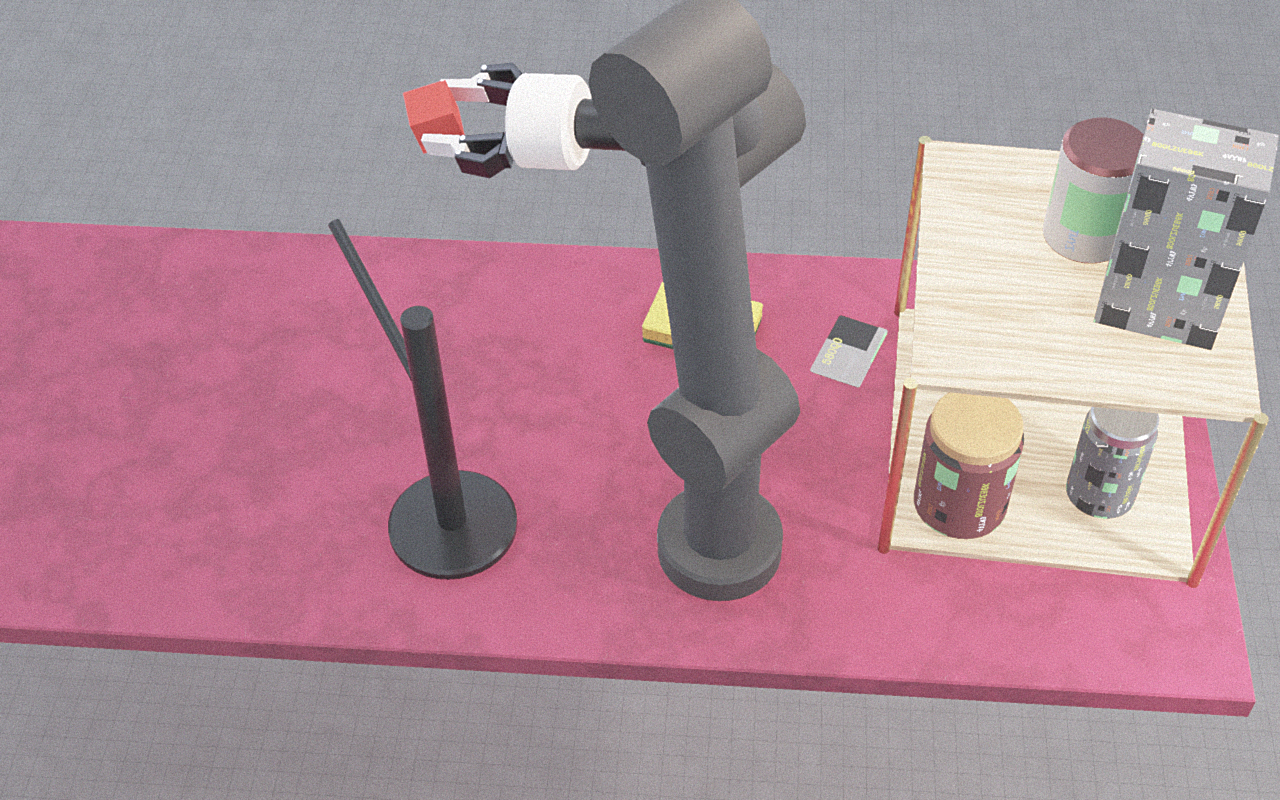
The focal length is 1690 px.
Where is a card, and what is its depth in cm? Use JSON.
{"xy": [849, 351], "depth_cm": 173.6}
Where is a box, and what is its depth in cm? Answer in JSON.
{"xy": [1186, 227], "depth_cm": 132.5}
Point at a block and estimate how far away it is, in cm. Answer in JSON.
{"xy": [433, 111], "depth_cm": 144.9}
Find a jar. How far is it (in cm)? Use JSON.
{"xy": [1111, 461], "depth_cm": 151.7}
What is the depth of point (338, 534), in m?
1.600
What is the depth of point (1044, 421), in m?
1.664
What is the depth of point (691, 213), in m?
1.233
